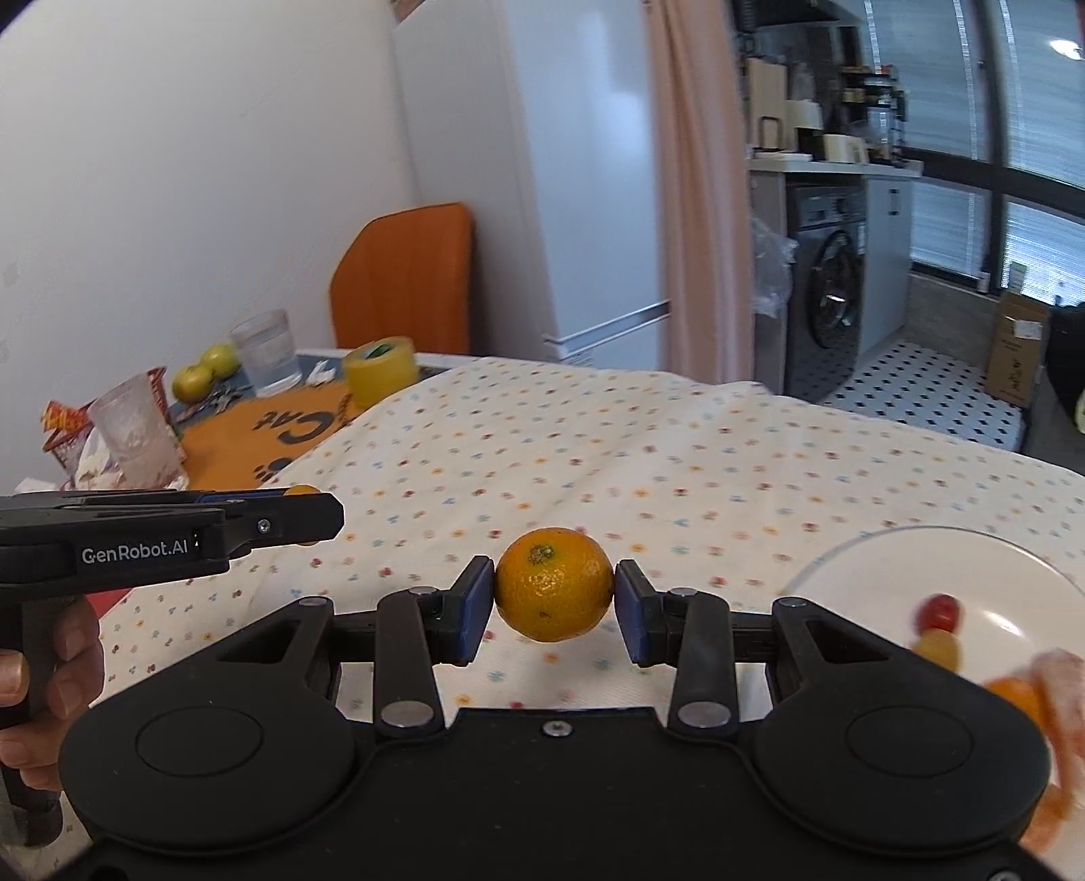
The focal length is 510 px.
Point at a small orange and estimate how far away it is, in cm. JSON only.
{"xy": [555, 579], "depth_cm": 13.2}
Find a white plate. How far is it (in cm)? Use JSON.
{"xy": [890, 570], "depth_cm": 20.3}
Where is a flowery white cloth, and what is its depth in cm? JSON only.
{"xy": [721, 487], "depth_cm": 32.3}
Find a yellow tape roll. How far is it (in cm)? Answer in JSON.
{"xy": [382, 368], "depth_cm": 49.1}
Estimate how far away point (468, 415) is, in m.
0.45
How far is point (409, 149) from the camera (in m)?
1.14
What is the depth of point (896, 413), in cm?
162.1
